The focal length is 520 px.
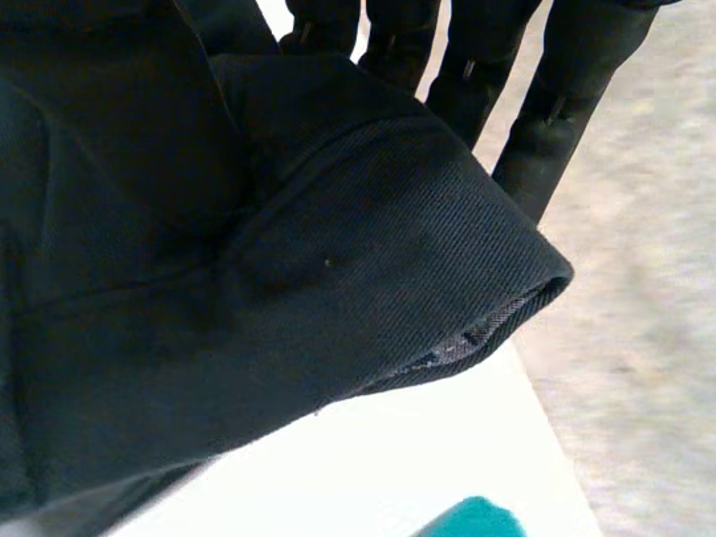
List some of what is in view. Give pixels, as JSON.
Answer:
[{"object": "folded hem", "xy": [349, 269]}]

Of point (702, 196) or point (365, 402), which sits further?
point (702, 196)

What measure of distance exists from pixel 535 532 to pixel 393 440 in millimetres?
219

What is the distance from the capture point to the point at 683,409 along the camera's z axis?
1.773 feet

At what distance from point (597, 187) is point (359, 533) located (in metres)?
0.422

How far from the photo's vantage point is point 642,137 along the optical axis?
0.531 meters

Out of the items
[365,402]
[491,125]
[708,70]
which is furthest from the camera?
[491,125]

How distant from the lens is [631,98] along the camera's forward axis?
53.2cm

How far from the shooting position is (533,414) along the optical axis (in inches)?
24.46

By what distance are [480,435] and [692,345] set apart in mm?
230

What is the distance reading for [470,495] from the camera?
1.461ft

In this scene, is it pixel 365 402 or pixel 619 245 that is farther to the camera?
pixel 619 245

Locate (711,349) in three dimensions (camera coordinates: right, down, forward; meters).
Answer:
(0.342, 0.078, 0.522)

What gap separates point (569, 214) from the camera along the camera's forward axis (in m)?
0.577

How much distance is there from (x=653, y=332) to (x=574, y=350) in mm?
80

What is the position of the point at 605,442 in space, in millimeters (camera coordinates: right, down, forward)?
(270, 190, 584)

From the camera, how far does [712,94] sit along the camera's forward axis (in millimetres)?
497

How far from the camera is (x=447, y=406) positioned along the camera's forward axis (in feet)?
1.567
